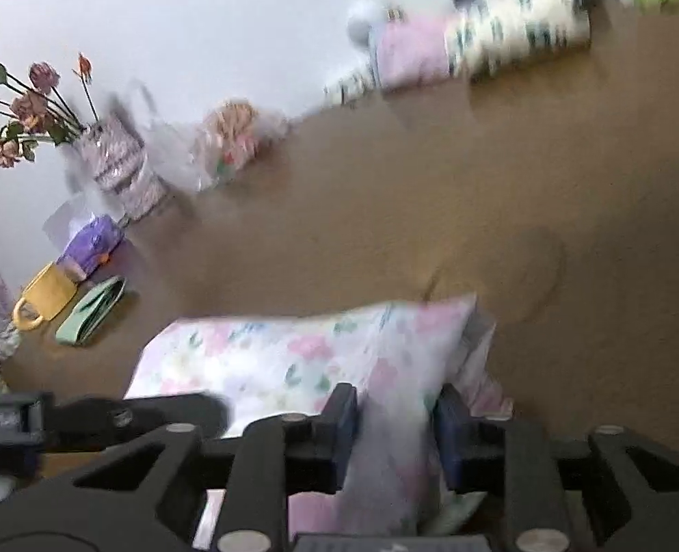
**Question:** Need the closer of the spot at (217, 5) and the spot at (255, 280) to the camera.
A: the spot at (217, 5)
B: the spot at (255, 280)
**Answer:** B

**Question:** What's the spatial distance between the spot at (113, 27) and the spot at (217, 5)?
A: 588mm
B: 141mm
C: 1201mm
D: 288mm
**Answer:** D

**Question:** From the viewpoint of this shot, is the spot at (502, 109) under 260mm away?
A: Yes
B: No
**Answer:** B

